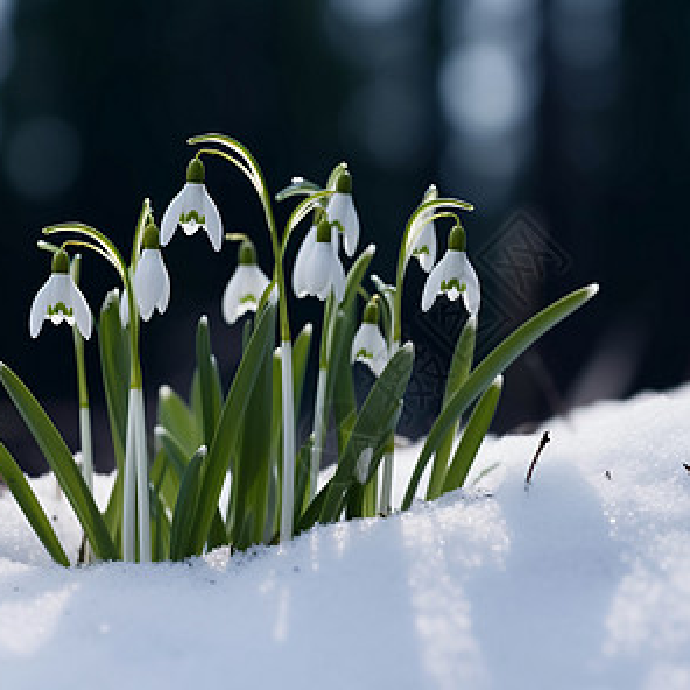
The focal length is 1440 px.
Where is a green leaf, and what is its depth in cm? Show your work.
Pixel: (229, 430)
Edge pixels: (189, 553), (269, 306)
Apparent size = sqrt((269 - 189)^2 + (553 - 306)^2) = 260 px
Physical size: about 7.5 cm
Distance = focal length * physical size / apparent size = 1440 * 7.5 / 260 = 41.5 cm
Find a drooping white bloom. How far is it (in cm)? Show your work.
Pixel: (148, 280)
Edge pixels: (143, 318), (155, 227)
Apparent size = sqrt((155 - 143)^2 + (318 - 227)^2) = 92 px
Physical size: about 2.5 cm
Distance = focal length * physical size / apparent size = 1440 * 2.5 / 92 = 39.1 cm
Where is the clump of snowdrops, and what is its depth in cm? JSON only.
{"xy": [262, 376], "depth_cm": 43.8}
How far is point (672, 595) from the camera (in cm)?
35.8
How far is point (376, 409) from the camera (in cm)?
42.7
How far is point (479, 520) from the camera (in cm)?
39.6
